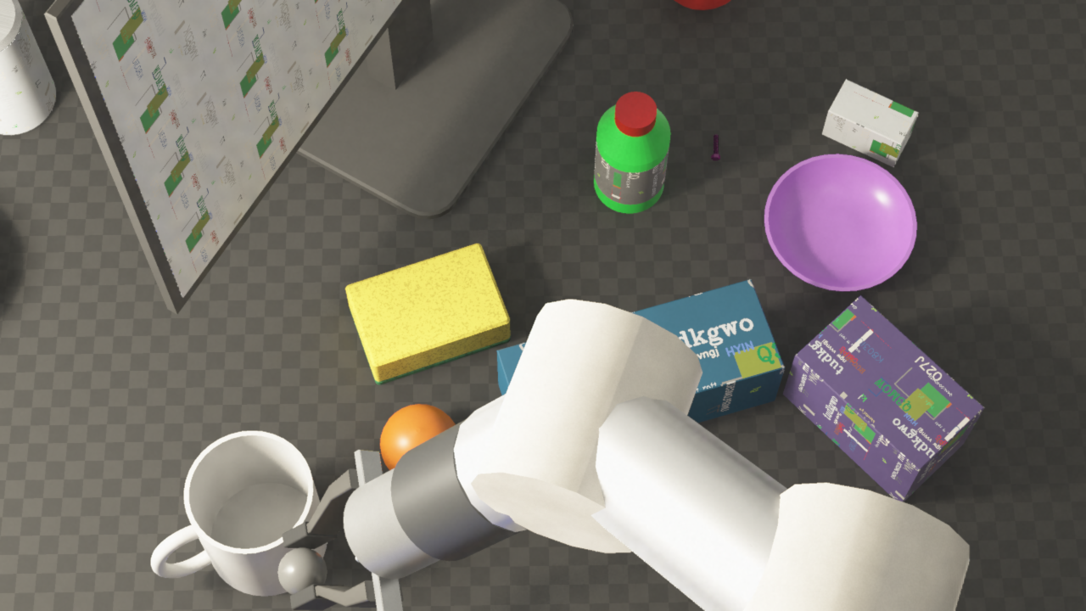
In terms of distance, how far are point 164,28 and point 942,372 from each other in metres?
0.596

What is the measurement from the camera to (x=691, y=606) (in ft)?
4.598

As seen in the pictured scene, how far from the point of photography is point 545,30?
1577 millimetres

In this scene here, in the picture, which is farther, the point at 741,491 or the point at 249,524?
the point at 249,524

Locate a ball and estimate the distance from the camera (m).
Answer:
(301, 569), 1.248 m

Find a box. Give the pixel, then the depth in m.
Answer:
(881,399), 1.383 m

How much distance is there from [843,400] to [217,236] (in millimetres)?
444

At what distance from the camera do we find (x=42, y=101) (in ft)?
5.024

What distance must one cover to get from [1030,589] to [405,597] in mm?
441

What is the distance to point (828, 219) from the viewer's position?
151.9 cm

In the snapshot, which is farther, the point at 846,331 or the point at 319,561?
the point at 846,331

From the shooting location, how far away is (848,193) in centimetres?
152.6

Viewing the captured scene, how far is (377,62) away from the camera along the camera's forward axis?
60.25 inches

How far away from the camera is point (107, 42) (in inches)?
41.98

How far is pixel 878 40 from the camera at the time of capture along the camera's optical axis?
5.207 ft

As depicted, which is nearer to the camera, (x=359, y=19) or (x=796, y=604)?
(x=796, y=604)

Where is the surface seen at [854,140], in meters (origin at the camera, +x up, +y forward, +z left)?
(0.127, 1.535, -0.240)

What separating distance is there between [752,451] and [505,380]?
19.0 cm

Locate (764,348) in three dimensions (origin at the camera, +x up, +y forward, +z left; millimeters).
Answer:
(-30, 1408, -157)
